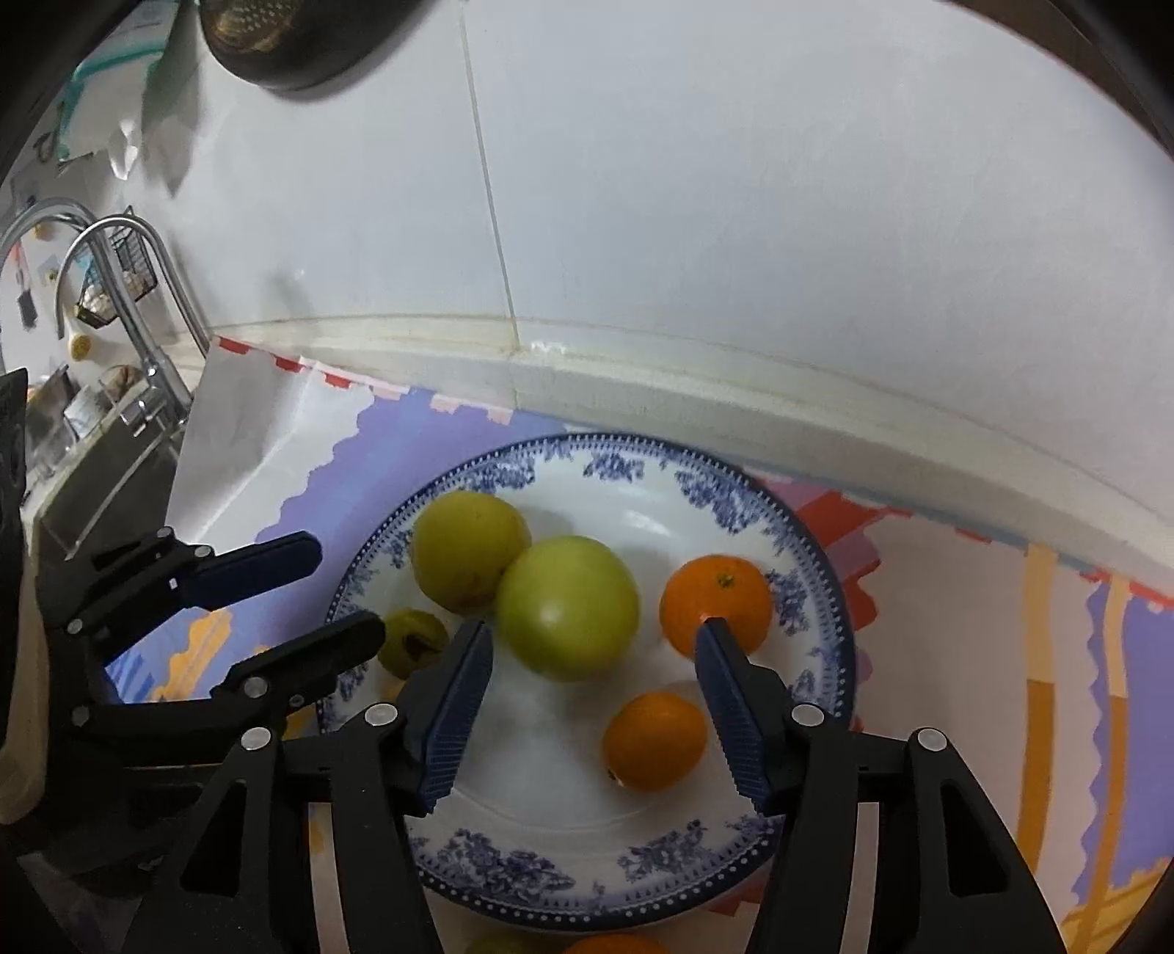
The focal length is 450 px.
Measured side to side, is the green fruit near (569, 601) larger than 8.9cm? no
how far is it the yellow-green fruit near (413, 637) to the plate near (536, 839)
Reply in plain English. roughly 8.7cm
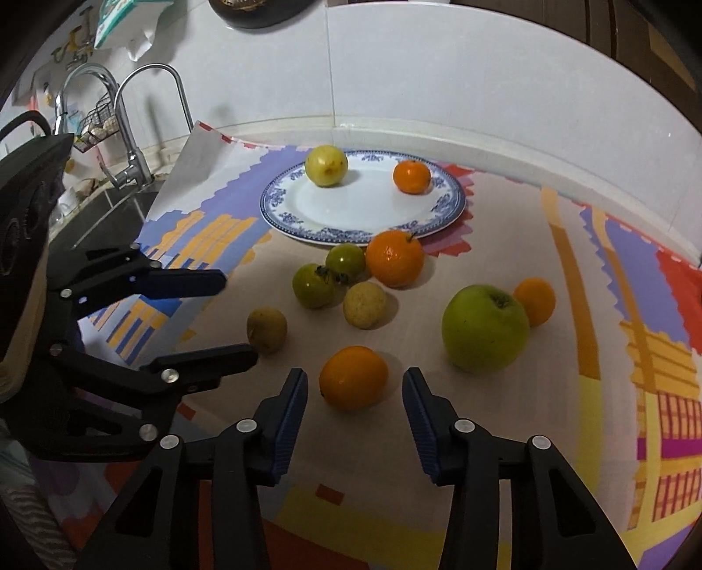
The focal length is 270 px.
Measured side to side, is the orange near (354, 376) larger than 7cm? no
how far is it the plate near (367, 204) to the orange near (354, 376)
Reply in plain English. roughly 19.2cm
